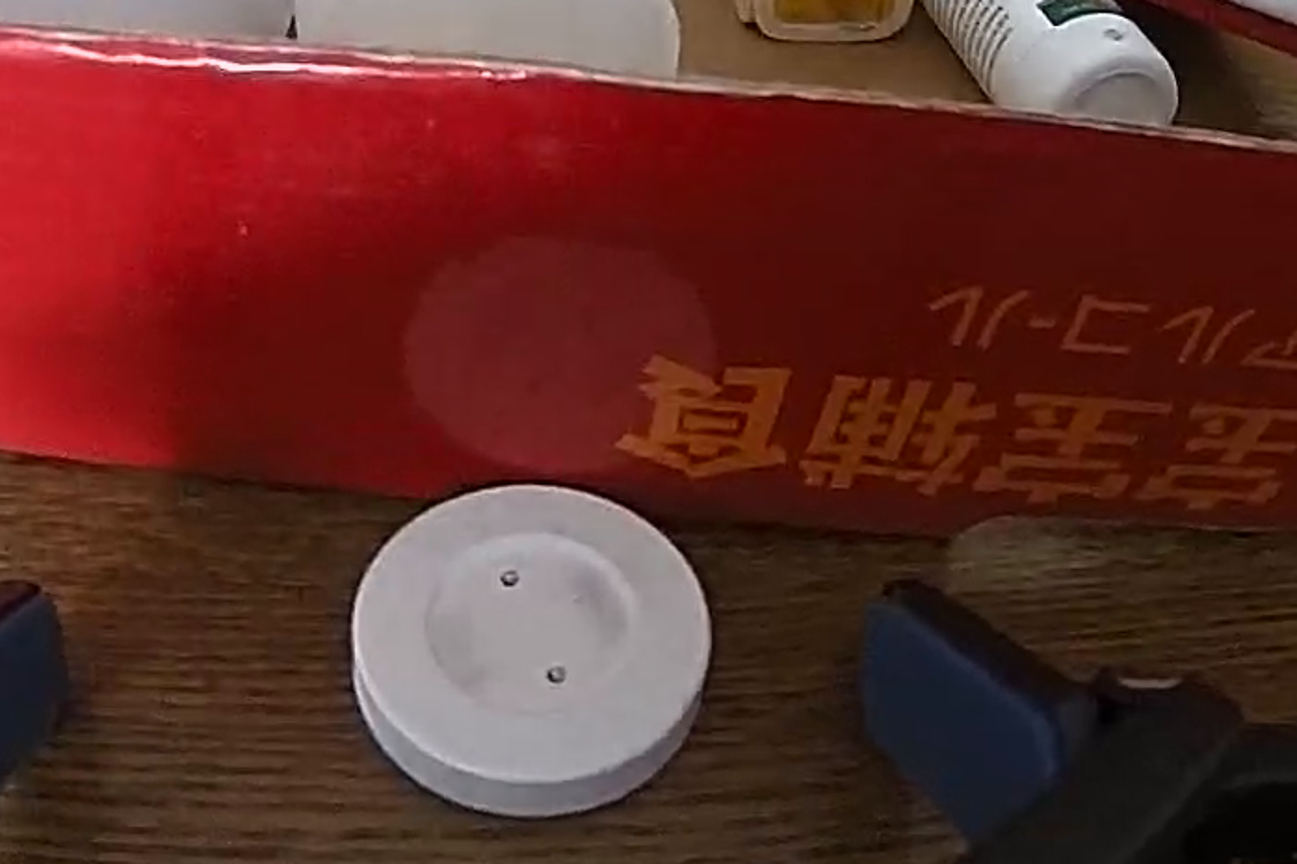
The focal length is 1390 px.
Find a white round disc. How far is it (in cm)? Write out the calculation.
Pixel: (530, 632)
Opposite edges: (353, 651), (708, 651)
Size in pixels = 708 − 353 = 355 px
Actual size ≈ 3.9 cm
Depth = focal length × actual size / size in pixels = 1390 × 3.9 / 355 = 15.3 cm
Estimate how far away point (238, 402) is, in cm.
16.2
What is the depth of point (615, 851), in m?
0.140
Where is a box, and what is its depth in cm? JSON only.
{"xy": [809, 288], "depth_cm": 13.7}
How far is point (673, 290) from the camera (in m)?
0.139
